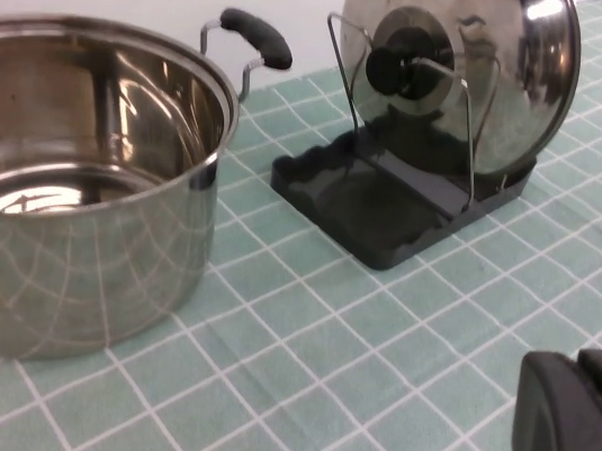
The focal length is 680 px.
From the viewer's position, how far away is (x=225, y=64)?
654 mm

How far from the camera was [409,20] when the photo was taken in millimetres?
495

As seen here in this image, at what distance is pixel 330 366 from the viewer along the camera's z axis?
0.429m

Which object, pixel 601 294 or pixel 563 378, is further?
pixel 601 294

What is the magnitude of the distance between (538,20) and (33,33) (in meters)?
0.340

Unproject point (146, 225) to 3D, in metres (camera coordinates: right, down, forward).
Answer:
(-0.082, 0.000, 0.363)

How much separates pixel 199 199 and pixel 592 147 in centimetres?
47.0

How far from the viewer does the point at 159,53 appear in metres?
0.473

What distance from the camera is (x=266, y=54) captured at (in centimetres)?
43.8

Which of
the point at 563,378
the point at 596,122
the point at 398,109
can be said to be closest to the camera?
the point at 563,378

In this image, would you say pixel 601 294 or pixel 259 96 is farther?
pixel 259 96

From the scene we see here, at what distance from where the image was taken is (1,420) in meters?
0.371

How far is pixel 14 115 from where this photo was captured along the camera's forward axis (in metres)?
0.499

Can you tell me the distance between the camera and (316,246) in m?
0.518

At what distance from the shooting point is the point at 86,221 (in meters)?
0.333

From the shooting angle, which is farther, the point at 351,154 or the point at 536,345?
the point at 351,154

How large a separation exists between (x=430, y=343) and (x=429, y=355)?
1.1 centimetres

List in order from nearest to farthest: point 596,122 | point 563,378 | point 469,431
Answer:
point 563,378
point 469,431
point 596,122

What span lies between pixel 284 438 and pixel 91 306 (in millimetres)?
131

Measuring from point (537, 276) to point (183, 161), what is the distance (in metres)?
0.282

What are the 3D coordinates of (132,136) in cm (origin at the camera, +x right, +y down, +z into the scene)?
(-12.7, -6.7, 51.5)

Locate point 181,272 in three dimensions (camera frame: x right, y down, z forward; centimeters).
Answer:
(-7.4, 2.9, 42.3)

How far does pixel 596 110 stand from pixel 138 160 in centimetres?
51.6
